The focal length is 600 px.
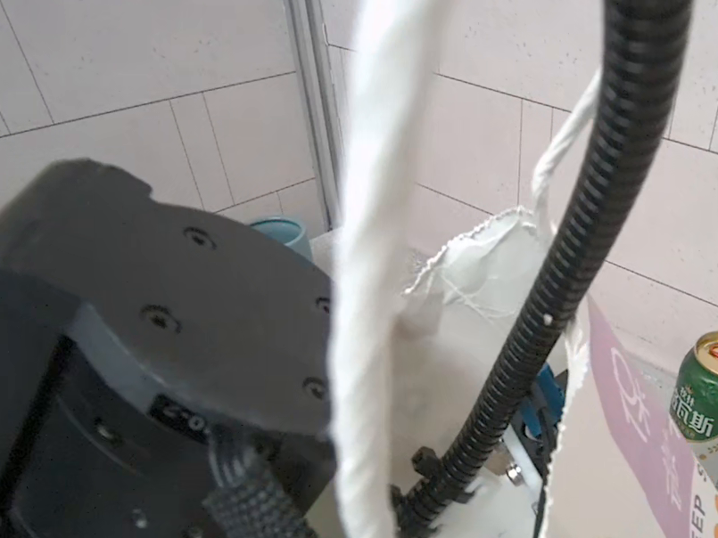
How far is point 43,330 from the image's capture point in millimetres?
103

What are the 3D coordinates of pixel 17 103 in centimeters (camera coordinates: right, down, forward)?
(-29.0, -12.7, 69.1)

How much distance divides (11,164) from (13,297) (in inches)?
25.89

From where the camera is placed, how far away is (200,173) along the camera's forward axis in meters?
0.803

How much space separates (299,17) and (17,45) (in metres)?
0.275

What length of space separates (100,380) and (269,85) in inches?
29.60

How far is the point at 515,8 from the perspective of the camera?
0.588m

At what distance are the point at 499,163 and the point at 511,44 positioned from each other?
4.29 inches

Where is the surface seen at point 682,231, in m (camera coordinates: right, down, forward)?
(0.290, -0.036, 0.507)

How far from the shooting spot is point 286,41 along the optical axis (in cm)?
82.1

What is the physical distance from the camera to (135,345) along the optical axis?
98 millimetres

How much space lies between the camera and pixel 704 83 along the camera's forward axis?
0.459m

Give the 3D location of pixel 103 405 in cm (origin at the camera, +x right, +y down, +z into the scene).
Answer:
(-3.7, 2.1, 10.3)

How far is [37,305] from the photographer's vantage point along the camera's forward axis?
102 mm

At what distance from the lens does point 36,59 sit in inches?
27.29

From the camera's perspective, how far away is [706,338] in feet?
1.277
